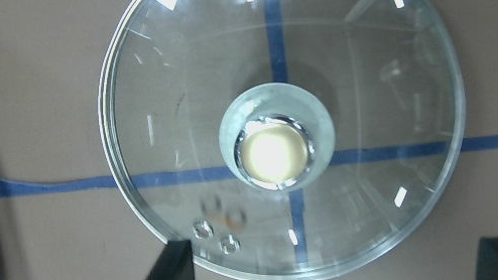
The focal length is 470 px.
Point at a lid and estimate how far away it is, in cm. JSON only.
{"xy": [282, 100], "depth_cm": 26.7}
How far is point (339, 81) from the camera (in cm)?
30.5
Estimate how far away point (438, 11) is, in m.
0.293
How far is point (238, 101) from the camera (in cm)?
27.1
